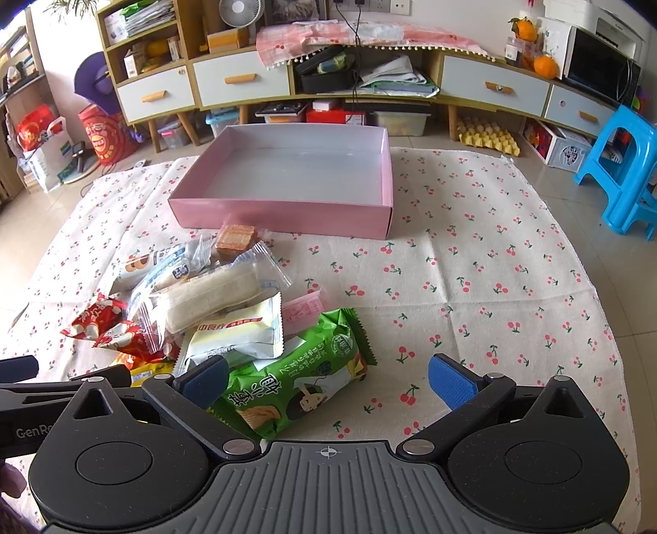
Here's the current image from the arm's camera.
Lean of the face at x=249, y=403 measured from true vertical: 42 degrees
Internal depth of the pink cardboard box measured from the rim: 4.3 cm
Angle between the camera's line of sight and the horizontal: 50 degrees
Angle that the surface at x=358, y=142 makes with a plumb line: 9 degrees
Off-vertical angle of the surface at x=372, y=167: 89 degrees
